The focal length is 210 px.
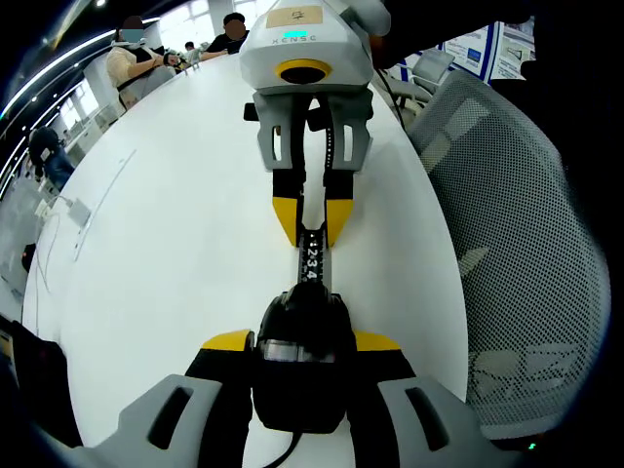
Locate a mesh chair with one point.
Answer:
[506, 243]

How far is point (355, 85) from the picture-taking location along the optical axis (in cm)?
9.8

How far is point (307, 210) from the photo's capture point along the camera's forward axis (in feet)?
0.708

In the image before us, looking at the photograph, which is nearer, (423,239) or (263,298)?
(263,298)

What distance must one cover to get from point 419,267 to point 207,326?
0.204 metres

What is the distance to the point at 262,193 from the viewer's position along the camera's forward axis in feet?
0.751

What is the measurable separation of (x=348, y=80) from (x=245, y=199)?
172 mm

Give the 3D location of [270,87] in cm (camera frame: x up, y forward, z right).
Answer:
(9.7, 10.5, -2.4)

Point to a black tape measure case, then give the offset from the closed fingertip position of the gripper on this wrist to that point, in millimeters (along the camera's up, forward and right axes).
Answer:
(301,357), offset (9, -39, -6)

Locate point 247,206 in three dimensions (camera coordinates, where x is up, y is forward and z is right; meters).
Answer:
(0.035, 0.221, -0.067)

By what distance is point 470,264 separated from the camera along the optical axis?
192 millimetres

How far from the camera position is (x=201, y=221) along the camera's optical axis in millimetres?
214

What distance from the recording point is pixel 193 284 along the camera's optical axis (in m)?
0.177

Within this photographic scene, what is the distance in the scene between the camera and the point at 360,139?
0.137 metres

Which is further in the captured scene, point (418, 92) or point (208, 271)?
point (418, 92)

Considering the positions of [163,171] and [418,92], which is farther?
[418,92]

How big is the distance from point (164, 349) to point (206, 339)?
5.3 cm

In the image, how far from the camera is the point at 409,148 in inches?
10.39

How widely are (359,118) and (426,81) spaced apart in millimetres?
1905
